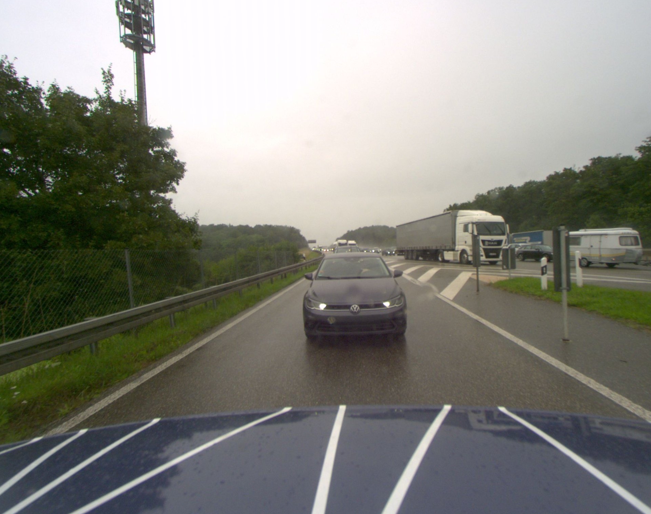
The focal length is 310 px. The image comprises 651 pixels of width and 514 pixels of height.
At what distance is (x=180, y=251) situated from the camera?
8.55 metres

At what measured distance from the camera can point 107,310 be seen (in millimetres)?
7321

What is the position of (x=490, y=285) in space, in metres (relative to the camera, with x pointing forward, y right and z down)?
(10.44, 5.76, 0.97)

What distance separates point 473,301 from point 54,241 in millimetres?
10041

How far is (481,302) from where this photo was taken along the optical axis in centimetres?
819

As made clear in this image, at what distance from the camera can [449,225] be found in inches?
924

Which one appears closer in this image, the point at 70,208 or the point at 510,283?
the point at 70,208

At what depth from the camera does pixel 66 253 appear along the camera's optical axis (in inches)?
294

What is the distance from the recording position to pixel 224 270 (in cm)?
2788

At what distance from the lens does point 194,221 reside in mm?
10255

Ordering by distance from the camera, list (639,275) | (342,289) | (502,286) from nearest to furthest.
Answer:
1. (342,289)
2. (502,286)
3. (639,275)

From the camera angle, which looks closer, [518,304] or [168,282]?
[518,304]

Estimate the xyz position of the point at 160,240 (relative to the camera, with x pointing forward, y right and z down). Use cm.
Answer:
(838, -427, -44)

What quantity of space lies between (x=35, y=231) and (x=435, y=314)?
9.19 m

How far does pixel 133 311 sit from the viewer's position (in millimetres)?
7260

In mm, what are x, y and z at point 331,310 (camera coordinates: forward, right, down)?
(5116, 130, 882)

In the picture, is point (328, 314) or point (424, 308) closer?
point (328, 314)

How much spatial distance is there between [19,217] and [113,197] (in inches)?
75.1

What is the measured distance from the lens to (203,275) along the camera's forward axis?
32.3ft

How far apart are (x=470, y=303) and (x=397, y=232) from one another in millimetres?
28402

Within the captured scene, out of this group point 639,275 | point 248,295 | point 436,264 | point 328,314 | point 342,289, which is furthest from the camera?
point 436,264

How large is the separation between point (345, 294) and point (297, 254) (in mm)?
17717

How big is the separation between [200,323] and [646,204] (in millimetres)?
83042
